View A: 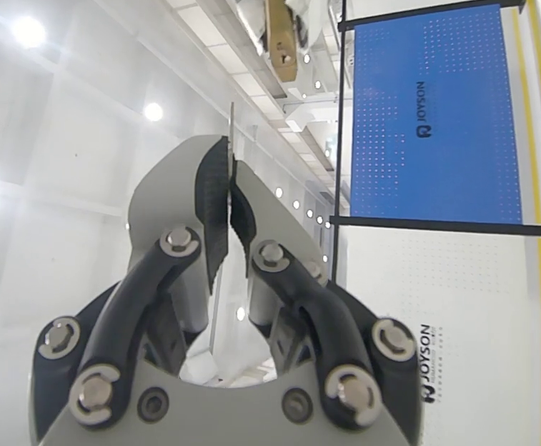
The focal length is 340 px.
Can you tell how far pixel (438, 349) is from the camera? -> 2.00 m.
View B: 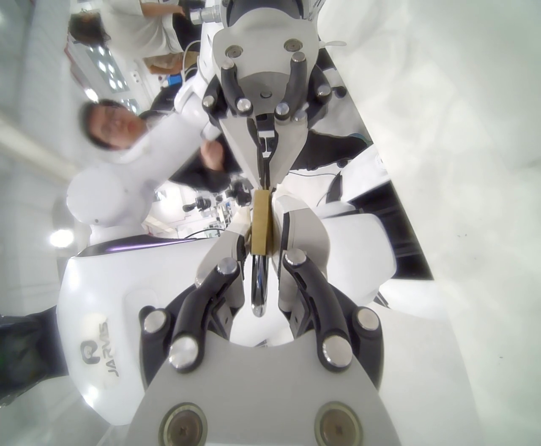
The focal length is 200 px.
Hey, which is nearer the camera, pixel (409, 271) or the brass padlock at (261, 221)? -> The brass padlock at (261, 221).
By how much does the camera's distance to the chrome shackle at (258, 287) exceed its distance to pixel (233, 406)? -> 0.06 m.
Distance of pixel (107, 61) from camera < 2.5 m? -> No.
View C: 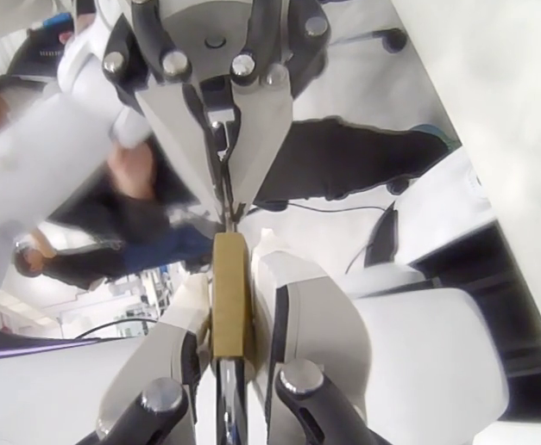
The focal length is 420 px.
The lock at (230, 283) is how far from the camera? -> 0.10 m.
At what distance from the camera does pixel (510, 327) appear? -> 0.67 m.
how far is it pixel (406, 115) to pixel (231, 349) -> 1.25 m.
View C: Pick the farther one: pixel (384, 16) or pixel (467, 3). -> Pixel (384, 16).
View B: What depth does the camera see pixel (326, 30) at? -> 0.35 m.
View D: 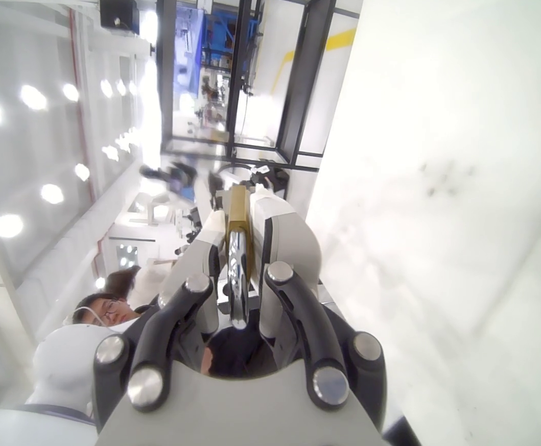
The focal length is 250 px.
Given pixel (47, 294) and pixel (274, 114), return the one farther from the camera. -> Pixel (47, 294).
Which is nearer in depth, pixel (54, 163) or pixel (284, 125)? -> Pixel (284, 125).
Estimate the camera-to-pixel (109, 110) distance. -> 4.71 m.
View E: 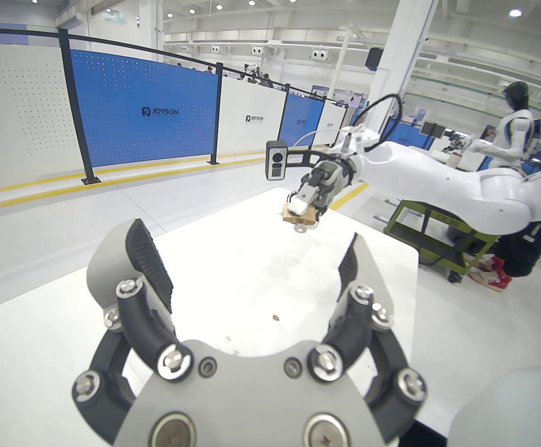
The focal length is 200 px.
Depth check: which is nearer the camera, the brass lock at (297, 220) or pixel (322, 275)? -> The brass lock at (297, 220).
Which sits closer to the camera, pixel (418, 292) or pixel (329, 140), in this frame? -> Pixel (418, 292).
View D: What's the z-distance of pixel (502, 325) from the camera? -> 0.21 m.
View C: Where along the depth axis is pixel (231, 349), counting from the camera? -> 0.10 m.
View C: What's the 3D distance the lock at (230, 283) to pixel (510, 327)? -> 0.72 m.
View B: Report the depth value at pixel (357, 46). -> 0.30 m.
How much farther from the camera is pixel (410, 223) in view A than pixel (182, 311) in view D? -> 2.03 m.
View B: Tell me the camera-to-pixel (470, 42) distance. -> 0.17 m.
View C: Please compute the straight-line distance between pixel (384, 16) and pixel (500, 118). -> 0.98 m.
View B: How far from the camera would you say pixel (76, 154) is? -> 3.54 m.
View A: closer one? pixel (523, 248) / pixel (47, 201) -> Pixel (523, 248).
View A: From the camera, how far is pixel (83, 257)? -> 5.09 m.
